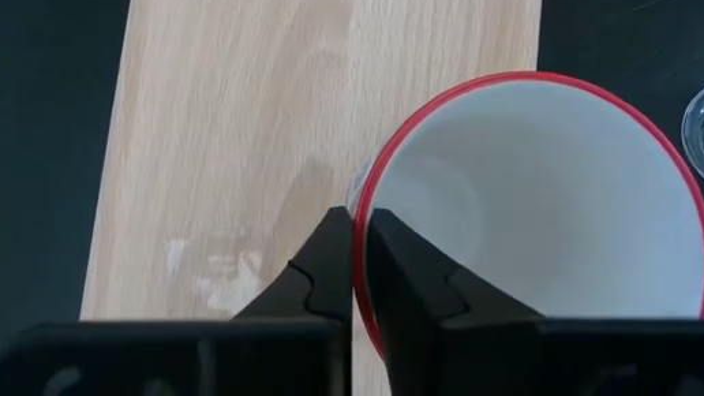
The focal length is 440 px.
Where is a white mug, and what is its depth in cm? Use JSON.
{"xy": [527, 171], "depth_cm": 13.0}
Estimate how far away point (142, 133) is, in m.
0.203
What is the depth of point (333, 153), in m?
0.206
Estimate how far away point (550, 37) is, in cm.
25.7
